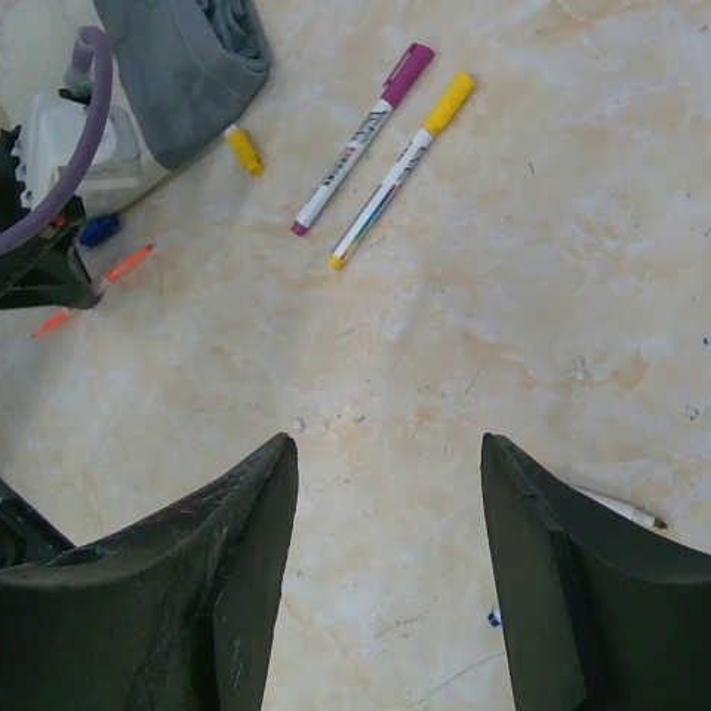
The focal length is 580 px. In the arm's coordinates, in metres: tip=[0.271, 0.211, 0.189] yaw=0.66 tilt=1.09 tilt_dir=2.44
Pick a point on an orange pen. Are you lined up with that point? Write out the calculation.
Orange pen: pixel (134, 259)
Going straight down, the gripper lands at: (519, 453)
Gap right in the image: about -0.283 m
Gap up in the image: about 0.145 m
Image right, in the arm's axes = (cos(yaw), sin(yaw)) = (cos(0.66), sin(0.66)) = (0.790, 0.613)
Image up, in the arm's axes = (-sin(yaw), cos(yaw)) = (-0.613, 0.790)
Move = gap right * image right + gap up * image up = -0.283 * (0.790, 0.613) + 0.145 * (-0.613, 0.790) = (-0.312, -0.059) m
New position = tip + move = (0.271, 0.211) + (-0.312, -0.059) = (-0.041, 0.152) m
Distance to move = sqrt((-0.312)^2 + (-0.059)^2) = 0.318 m
Lined up (within 0.02 m)? 0.318 >= 0.02, so no
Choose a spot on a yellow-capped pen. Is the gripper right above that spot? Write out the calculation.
Yellow-capped pen: pixel (459, 88)
Going straight down, the gripper lands at: (519, 453)
Gap right in the image: about -0.023 m
Gap up in the image: about 0.212 m
Image right, in the arm's axes = (cos(yaw), sin(yaw)) = (cos(0.66), sin(0.66)) = (0.790, 0.613)
Image up, in the arm's axes = (-sin(yaw), cos(yaw)) = (-0.613, 0.790)
Move = gap right * image right + gap up * image up = -0.023 * (0.790, 0.613) + 0.212 * (-0.613, 0.790) = (-0.148, 0.153) m
New position = tip + move = (0.271, 0.211) + (-0.148, 0.153) = (0.123, 0.364) m
Distance to move = sqrt((-0.148)^2 + 0.153^2) = 0.213 m
Lined up (within 0.02 m)? 0.213 >= 0.02, so no
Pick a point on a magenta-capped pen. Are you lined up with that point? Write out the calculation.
Magenta-capped pen: pixel (416, 58)
Going straight down, the gripper lands at: (519, 453)
Gap right in the image: about -0.051 m
Gap up in the image: about 0.238 m
Image right, in the arm's axes = (cos(yaw), sin(yaw)) = (cos(0.66), sin(0.66)) = (0.790, 0.613)
Image up, in the arm's axes = (-sin(yaw), cos(yaw)) = (-0.613, 0.790)
Move = gap right * image right + gap up * image up = -0.051 * (0.790, 0.613) + 0.238 * (-0.613, 0.790) = (-0.186, 0.157) m
New position = tip + move = (0.271, 0.211) + (-0.186, 0.157) = (0.085, 0.368) m
Distance to move = sqrt((-0.186)^2 + 0.157^2) = 0.243 m
Lined up (within 0.02 m)? 0.243 >= 0.02, so no
